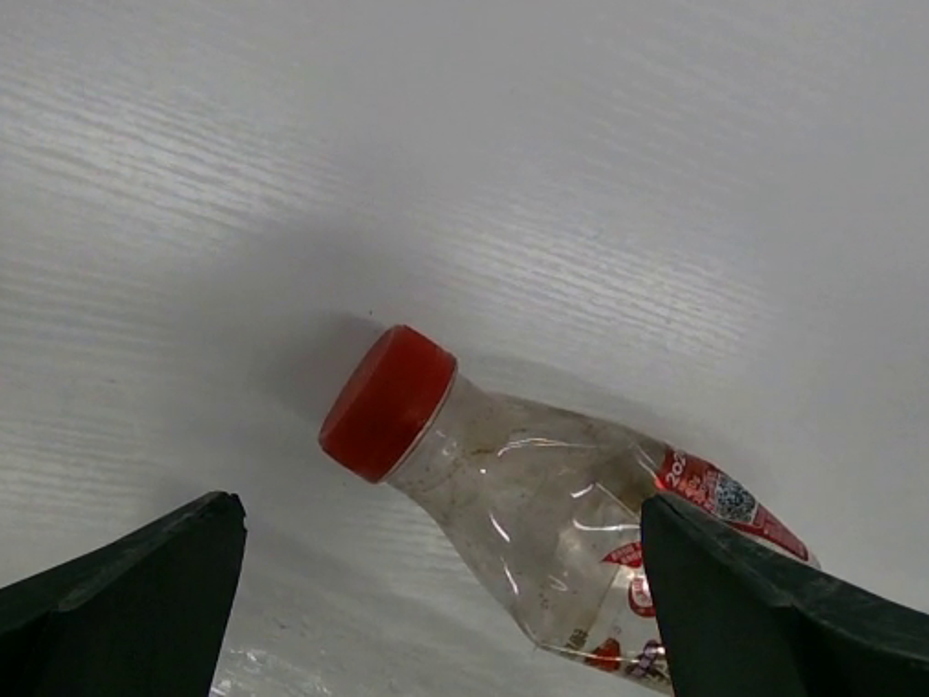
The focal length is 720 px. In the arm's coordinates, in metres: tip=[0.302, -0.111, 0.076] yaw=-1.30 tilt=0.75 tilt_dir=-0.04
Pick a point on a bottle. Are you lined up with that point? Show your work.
Bottle: at (535, 490)
Where the gripper would land, going straight down: (410, 468)
Gap right in the picture ≈ 0.032 m
Gap up in the picture ≈ -0.008 m
Picture right, in the arm's axes = (cos(yaw), sin(yaw)) = (cos(-1.30), sin(-1.30)) = (0.267, -0.964)
Picture up, in the arm's axes = (-sin(yaw), cos(yaw)) = (0.964, 0.267)
Move = gap right × picture right + gap up × picture up = 0.032 × (0.267, -0.964) + (-0.008) × (0.964, 0.267) = (0.001, -0.033) m
Goal = tip + move = (0.302, -0.111) + (0.001, -0.033) = (0.303, -0.144) m
Length of the move = √(0.001² + (-0.033)²) = 0.033 m
Lined up (within 0.02 m)? 0.033 ≥ 0.02, so no
